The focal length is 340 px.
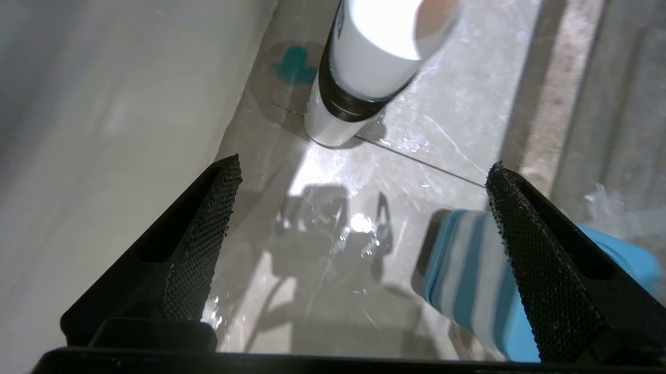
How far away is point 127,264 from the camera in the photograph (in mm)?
72

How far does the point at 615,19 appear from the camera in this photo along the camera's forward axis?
38.8 centimetres

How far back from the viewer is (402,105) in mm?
398

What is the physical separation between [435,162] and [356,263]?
152 mm

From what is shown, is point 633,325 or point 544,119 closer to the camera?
point 633,325

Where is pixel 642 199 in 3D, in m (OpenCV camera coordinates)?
(0.377, 0.014, 0.404)

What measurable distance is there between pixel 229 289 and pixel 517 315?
271 mm

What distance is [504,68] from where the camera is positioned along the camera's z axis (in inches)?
16.50

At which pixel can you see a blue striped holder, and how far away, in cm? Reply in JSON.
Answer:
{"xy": [468, 281], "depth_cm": 27.3}

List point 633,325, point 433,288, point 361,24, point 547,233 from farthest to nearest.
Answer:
point 433,288
point 361,24
point 547,233
point 633,325

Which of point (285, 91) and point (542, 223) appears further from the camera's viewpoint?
point (285, 91)

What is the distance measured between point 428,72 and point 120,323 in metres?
0.414

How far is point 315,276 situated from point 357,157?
14.2 cm

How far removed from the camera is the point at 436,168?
0.400 meters

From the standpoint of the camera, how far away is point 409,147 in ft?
1.300

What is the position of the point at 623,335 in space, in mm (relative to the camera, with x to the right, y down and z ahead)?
(54, 28, 62)

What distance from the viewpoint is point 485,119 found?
41.3 centimetres

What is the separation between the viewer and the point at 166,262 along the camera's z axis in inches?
2.86
